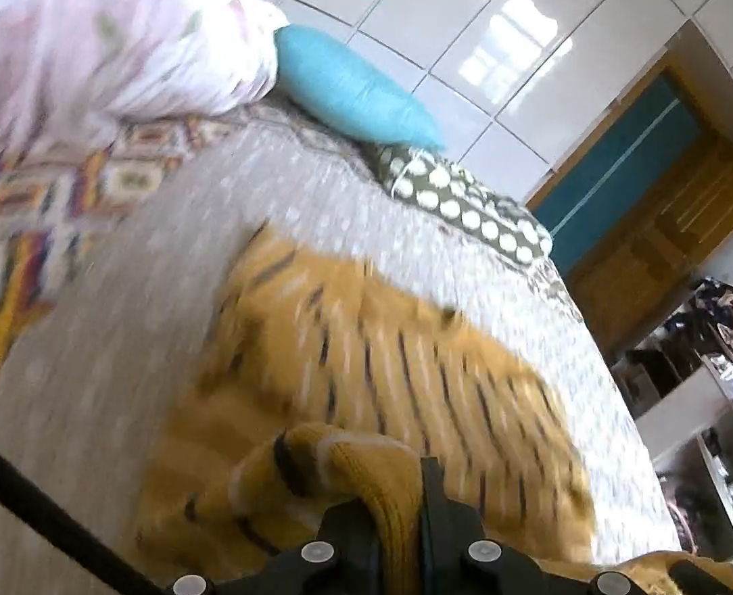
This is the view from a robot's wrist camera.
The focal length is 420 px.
depth reading for the turquoise pillow ... 73.0 cm
dotted pillow (x, y) ... (466,206)
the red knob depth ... not in frame
depth reading for the spot at (630,159) ... 280.7 cm
